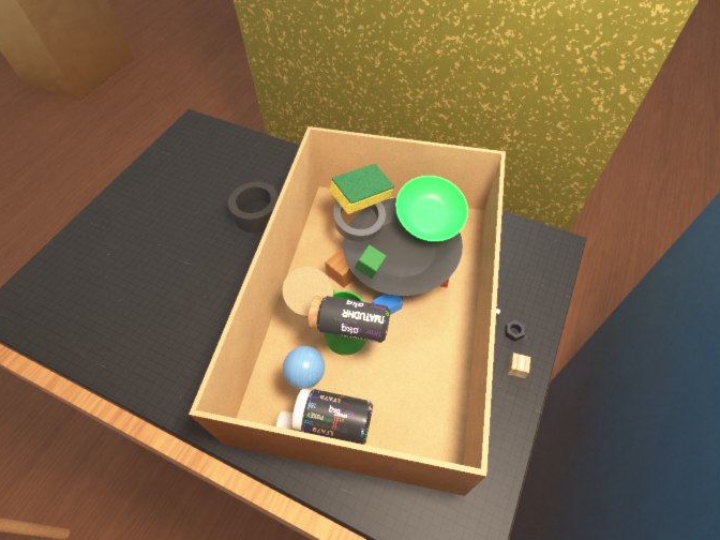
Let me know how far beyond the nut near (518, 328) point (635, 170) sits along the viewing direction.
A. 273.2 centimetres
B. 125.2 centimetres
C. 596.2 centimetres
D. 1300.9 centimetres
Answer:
B
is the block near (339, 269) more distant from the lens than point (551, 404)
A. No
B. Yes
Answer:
A
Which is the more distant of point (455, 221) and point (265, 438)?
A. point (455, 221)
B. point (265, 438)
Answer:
A
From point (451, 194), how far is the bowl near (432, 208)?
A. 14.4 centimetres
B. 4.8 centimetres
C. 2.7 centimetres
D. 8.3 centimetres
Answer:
B
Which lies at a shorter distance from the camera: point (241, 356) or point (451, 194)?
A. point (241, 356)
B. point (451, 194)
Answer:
A
